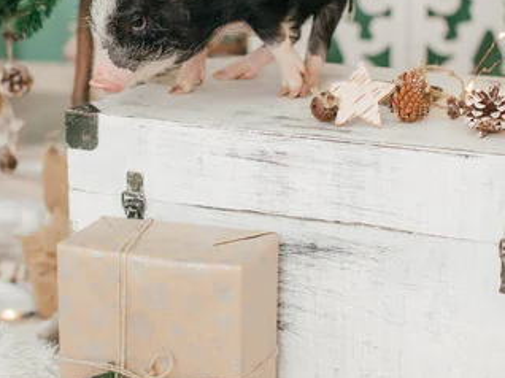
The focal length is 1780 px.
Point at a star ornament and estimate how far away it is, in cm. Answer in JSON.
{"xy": [361, 97], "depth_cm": 208.7}
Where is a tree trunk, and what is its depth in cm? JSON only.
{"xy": [84, 26], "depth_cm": 243.0}
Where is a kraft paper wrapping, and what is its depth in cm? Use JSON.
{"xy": [197, 342], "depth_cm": 200.8}
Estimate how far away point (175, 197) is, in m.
2.138
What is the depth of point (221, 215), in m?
2.119
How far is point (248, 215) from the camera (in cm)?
210.5
